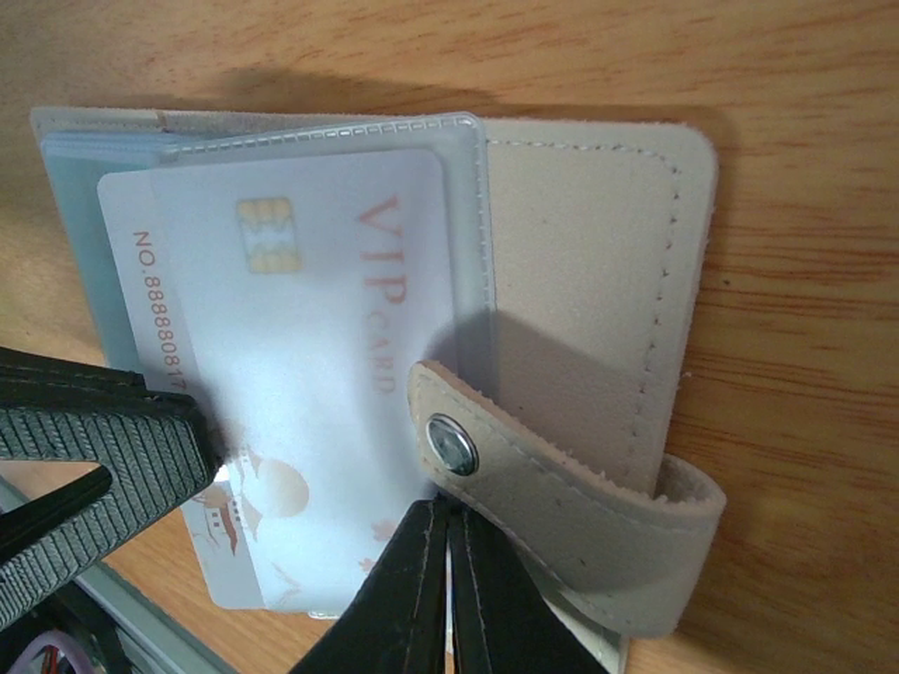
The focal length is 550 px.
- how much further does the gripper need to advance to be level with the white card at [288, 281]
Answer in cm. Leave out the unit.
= 1.3
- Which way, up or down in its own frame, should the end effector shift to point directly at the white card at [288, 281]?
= up
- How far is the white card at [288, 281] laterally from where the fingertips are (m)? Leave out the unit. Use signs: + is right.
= -0.026
